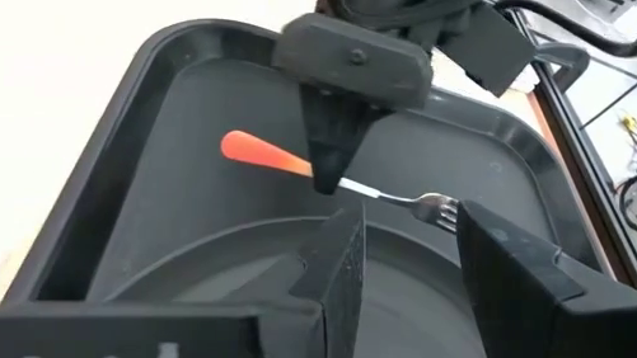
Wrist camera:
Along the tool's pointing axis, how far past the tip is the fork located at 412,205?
6.6 in forward.
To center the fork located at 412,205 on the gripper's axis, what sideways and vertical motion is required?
0.5 in right; 3.5 in down.
